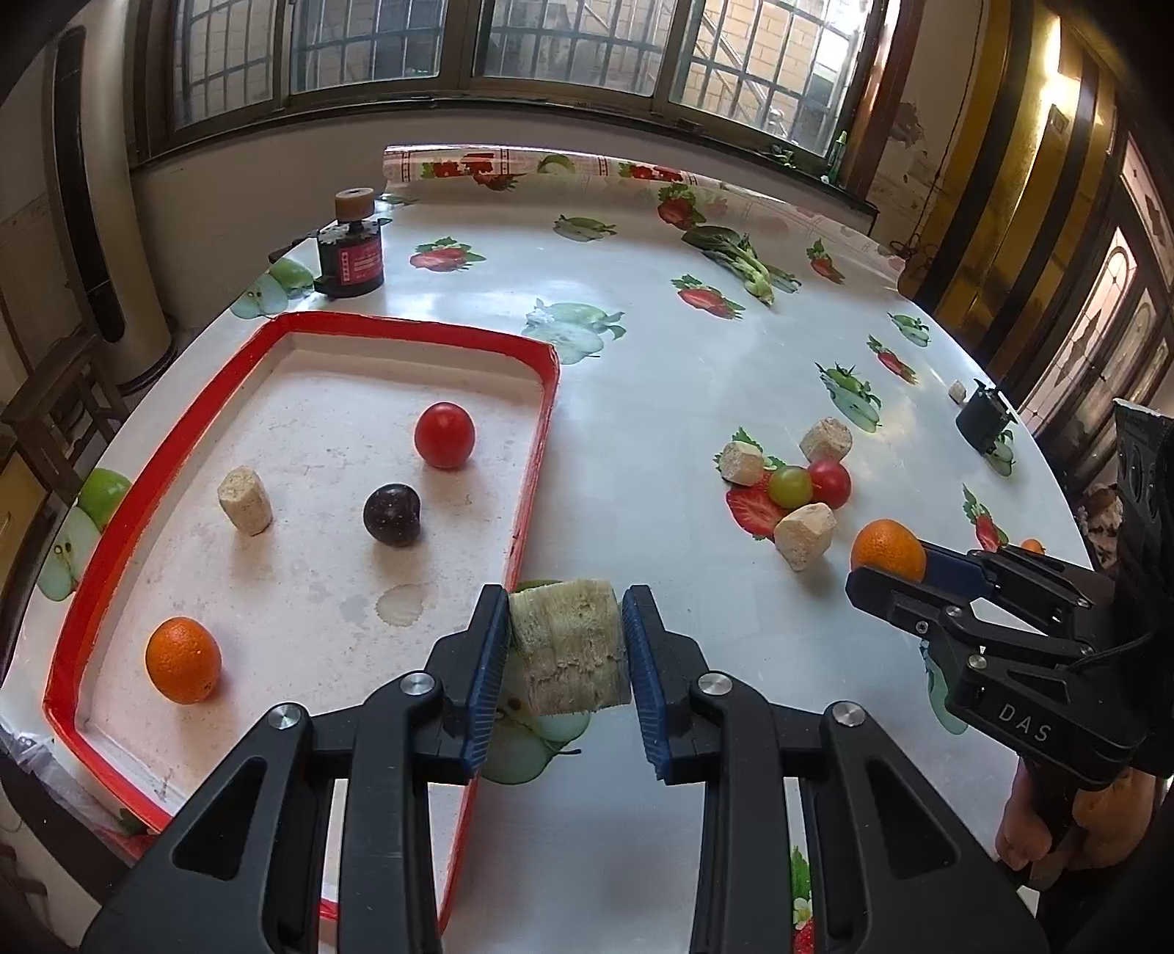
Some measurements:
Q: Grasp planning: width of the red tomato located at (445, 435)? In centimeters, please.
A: 3.1
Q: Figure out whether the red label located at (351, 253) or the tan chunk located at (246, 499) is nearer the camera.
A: tan chunk
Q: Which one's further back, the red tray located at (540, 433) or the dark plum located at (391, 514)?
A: red tray
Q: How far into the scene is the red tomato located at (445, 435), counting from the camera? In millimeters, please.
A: 211
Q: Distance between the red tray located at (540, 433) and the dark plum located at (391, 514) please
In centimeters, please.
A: 9.0
